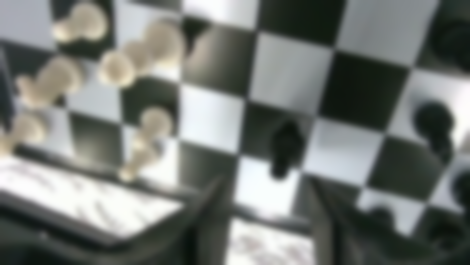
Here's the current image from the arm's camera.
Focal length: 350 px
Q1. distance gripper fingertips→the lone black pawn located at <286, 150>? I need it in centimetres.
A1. 2.1cm.

